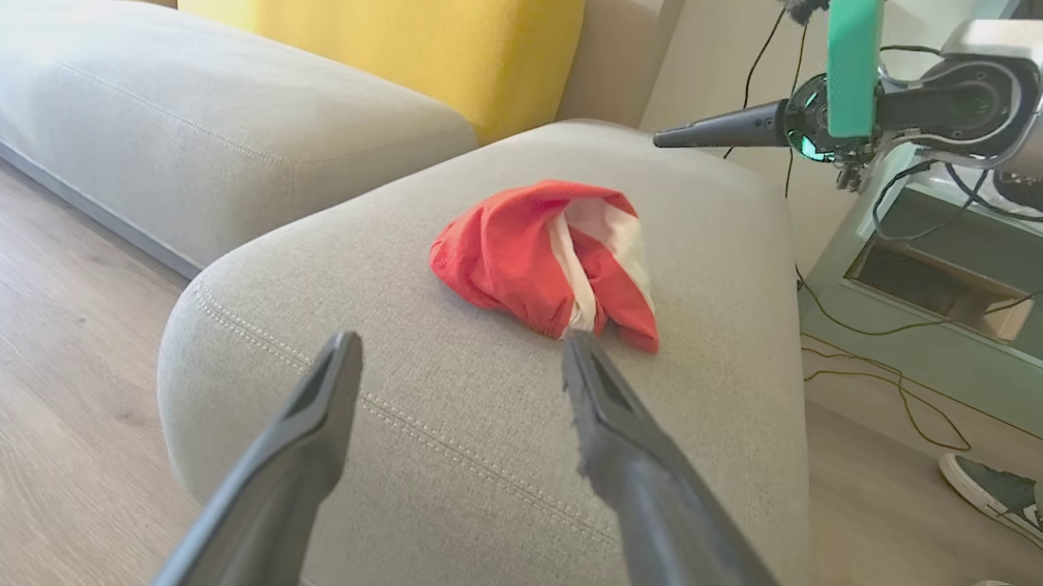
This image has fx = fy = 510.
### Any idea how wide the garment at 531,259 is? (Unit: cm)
11.7 cm

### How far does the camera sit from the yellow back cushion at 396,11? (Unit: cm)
111.5 cm

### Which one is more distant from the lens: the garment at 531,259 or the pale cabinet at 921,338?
The pale cabinet

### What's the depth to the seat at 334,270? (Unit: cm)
44.1 cm

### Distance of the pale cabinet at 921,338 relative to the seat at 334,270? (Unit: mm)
1388 mm

